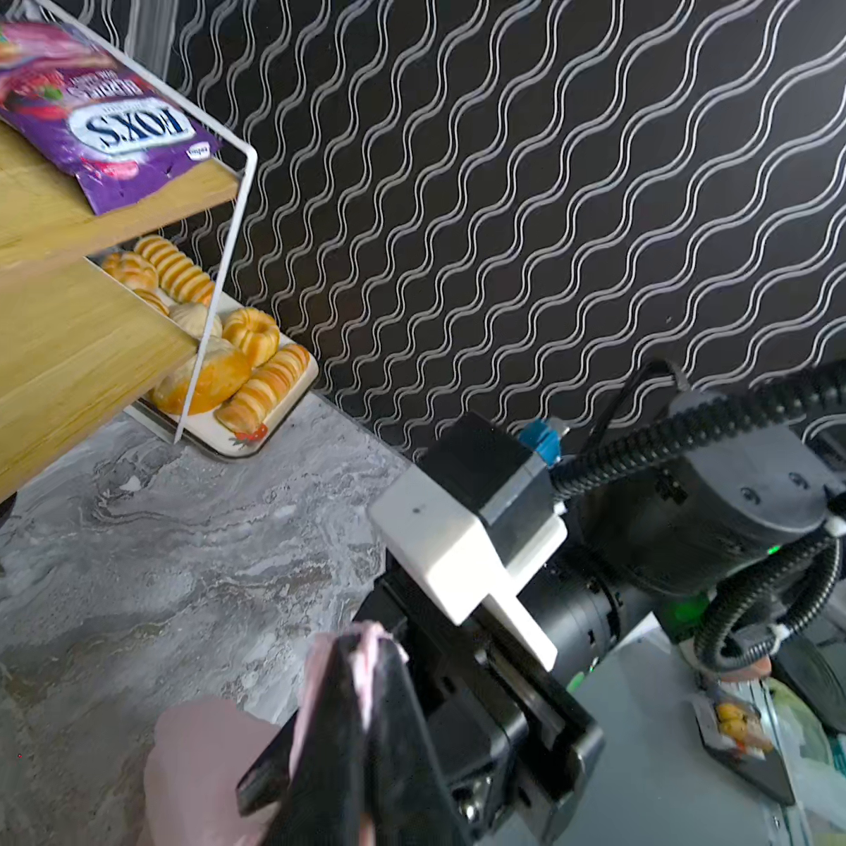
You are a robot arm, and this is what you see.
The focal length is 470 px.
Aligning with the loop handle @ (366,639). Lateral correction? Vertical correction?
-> 0.000 m to the right and 0.010 m up.
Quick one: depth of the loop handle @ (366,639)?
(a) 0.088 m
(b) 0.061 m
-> (a) 0.088 m
